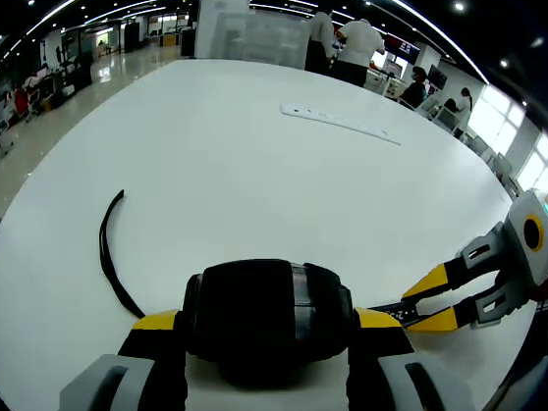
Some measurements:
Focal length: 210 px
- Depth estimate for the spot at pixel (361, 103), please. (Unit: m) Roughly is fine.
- The spot at pixel (361, 103) sits about 0.56 meters away.
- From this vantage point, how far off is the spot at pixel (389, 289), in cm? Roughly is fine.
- About 17 centimeters from the camera.
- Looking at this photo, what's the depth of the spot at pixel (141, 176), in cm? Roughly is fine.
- It's roughly 21 centimeters from the lens.
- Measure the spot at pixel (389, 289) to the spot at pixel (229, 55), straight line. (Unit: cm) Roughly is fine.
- Somewhere around 111 centimeters.
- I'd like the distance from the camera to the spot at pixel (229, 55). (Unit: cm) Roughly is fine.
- Looks like 83 centimeters.
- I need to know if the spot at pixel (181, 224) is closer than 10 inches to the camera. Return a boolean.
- True
